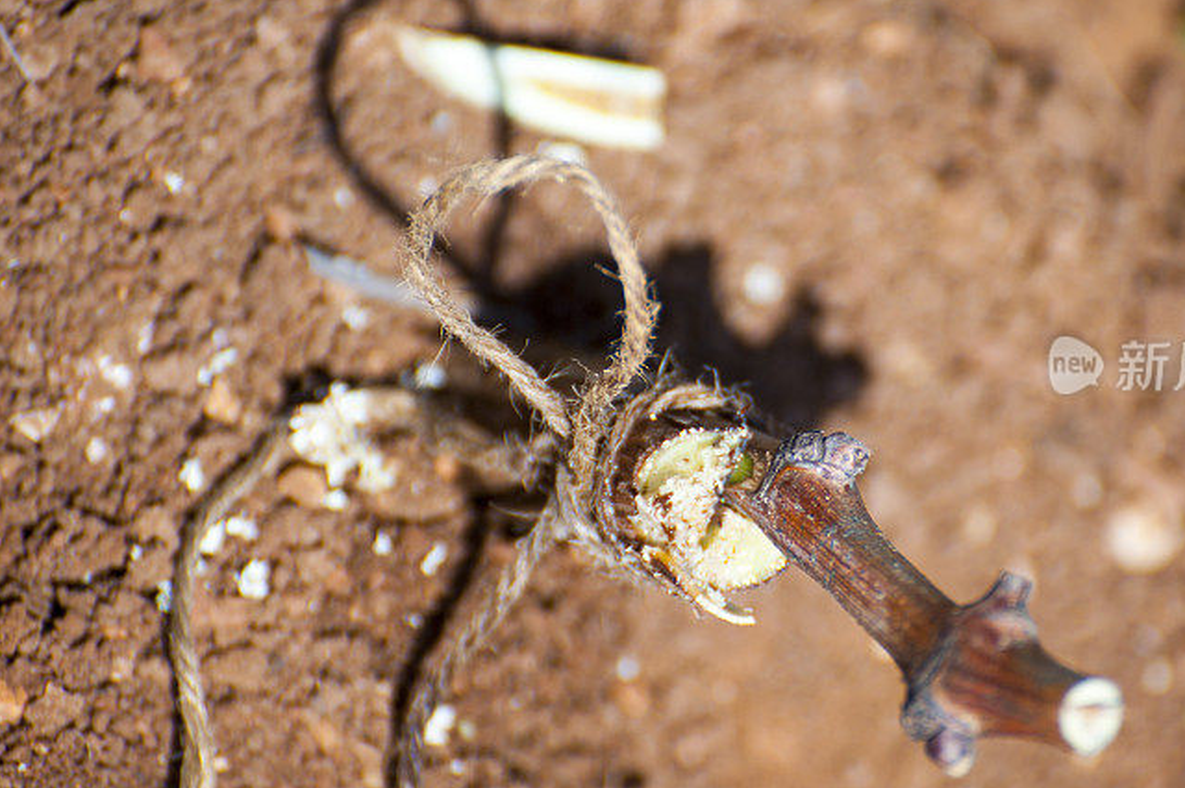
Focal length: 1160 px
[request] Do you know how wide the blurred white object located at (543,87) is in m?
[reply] 0.011 meters
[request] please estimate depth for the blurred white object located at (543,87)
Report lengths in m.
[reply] 0.161 meters
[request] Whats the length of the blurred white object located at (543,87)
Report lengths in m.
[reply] 0.038 meters
